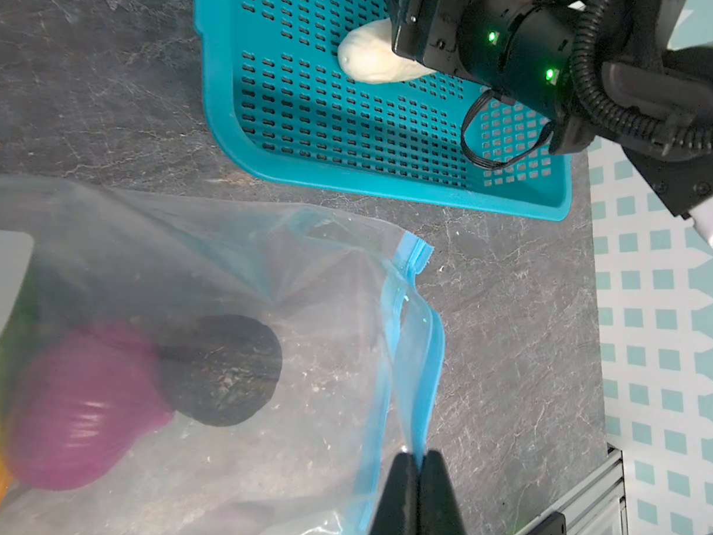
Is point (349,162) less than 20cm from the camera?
no
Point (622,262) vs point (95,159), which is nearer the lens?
point (95,159)
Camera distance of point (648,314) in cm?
about 58.8cm
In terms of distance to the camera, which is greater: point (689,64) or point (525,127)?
point (525,127)
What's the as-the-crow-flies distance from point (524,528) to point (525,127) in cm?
about 45.4cm
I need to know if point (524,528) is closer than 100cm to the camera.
yes
